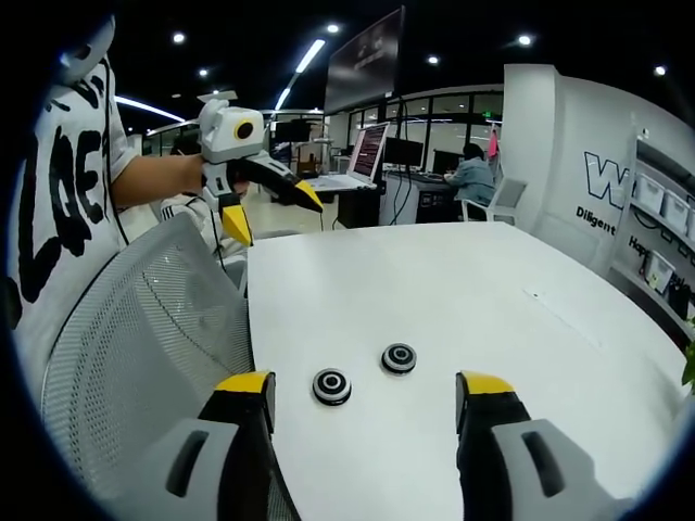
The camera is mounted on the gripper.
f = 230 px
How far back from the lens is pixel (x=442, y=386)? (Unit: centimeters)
24.7 centimeters
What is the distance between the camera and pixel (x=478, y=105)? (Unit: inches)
102.4 inches
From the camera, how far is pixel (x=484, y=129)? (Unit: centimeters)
266.8 centimeters
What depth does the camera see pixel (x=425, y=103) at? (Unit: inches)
134.0 inches
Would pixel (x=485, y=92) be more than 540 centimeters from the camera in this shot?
Nope
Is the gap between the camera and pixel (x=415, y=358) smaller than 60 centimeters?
Yep
